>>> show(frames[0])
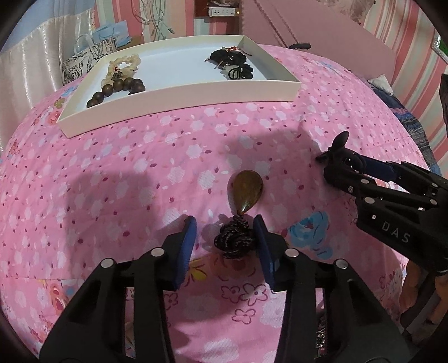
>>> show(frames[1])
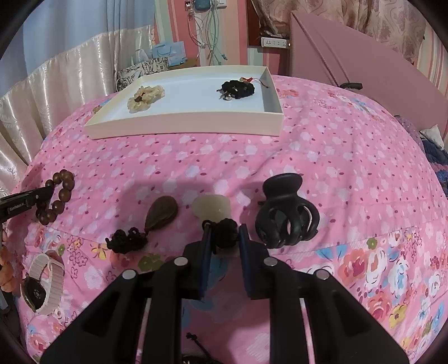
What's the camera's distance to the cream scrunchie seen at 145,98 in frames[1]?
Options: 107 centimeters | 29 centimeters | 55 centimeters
29 centimeters
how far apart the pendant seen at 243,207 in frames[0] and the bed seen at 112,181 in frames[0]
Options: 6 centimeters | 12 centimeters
12 centimeters
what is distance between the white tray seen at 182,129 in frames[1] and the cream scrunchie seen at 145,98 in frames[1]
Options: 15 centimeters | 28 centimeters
15 centimeters
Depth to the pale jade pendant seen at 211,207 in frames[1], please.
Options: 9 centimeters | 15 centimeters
15 centimeters
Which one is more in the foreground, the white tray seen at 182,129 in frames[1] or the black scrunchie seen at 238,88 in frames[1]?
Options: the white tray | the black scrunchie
the white tray
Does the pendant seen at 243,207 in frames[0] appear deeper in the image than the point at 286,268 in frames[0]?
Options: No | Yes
Yes
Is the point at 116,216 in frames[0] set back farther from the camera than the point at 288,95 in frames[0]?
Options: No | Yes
No
